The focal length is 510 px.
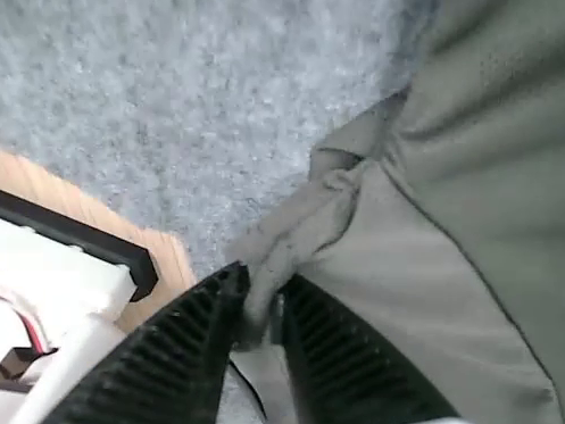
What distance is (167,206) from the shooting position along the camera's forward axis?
0.479ft

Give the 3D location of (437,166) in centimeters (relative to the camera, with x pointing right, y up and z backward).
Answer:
(3.6, 1.1, -11.9)

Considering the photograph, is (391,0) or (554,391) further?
(554,391)

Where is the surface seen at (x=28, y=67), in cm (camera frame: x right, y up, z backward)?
(-6.1, 3.5, -12.6)

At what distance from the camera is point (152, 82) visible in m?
0.12

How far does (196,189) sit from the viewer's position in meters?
0.14

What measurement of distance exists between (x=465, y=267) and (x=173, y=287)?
0.292 ft

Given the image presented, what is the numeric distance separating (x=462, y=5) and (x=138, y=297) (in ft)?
0.41

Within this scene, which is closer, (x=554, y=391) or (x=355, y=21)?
(x=355, y=21)

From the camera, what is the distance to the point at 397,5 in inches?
4.14

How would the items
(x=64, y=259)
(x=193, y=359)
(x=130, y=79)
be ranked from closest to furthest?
(x=193, y=359) → (x=130, y=79) → (x=64, y=259)

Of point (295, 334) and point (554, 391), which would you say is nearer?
point (295, 334)

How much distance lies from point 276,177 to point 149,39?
0.04m

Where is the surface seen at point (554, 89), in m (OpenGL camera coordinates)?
(0.055, 0.025, -0.105)

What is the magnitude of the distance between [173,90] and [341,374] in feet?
0.25

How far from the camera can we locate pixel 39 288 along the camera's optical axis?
0.484 ft

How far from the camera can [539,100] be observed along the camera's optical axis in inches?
4.19

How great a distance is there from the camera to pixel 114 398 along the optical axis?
3.44 inches

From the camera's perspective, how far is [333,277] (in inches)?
5.38

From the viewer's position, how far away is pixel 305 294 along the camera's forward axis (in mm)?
121

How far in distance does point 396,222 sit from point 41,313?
4.17 inches

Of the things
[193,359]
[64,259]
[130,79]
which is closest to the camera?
[193,359]

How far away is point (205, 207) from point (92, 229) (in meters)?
0.04
